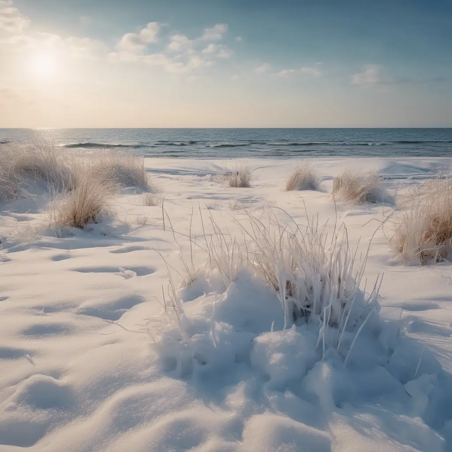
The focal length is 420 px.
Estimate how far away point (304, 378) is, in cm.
206.9
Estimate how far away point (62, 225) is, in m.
3.64
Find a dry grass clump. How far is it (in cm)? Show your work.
Location: (314, 277)
Edges: (249, 216), (363, 324)
Span in pixels = √((363 - 249)² + (324 - 216)²) = 157 px
Real span ≈ 87.9 cm
Distance = focal length × real span / span in pixels = 420 × 87.9 / 157 = 235.1 cm
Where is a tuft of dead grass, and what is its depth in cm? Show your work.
Location: (82, 203)
Edges: (50, 223), (113, 185)
Span in pixels = √((113 - 50)² + (223 - 185)²) = 74 px
Real span ≈ 68.0 cm
Distance = focal length × real span / span in pixels = 420 × 68.0 / 74 = 385.9 cm
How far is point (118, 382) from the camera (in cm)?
208.3
